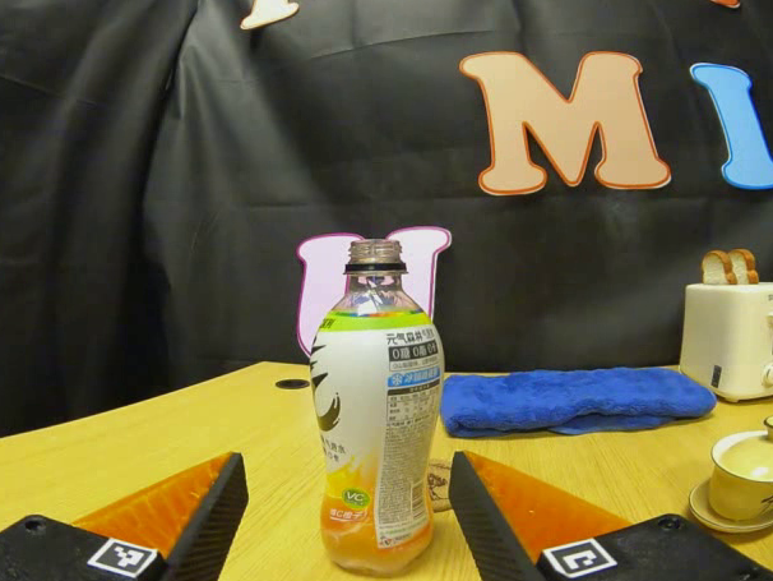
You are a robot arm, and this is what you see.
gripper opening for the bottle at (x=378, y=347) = 5.5 centimetres
